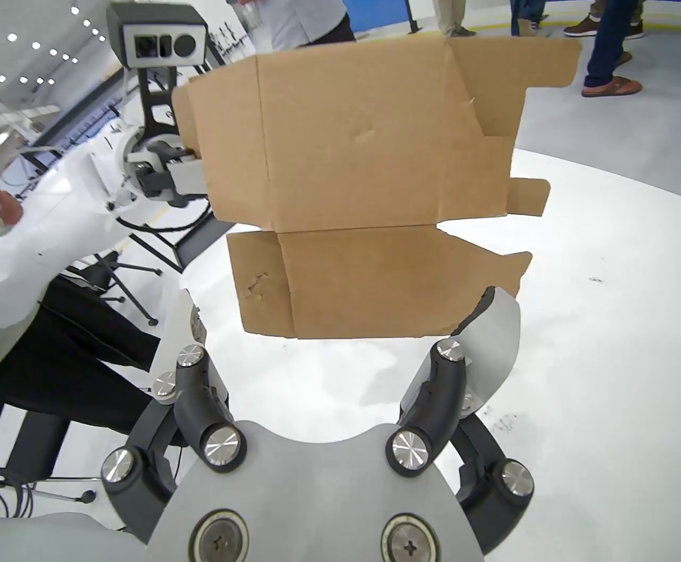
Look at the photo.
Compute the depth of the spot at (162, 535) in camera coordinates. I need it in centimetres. 4.5 cm
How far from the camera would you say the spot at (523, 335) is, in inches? 9.4 in
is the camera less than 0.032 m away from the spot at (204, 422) No
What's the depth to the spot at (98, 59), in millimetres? 4025 mm
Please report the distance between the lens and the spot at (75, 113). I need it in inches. 31.7 in
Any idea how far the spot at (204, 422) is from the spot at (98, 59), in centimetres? 670.6 cm
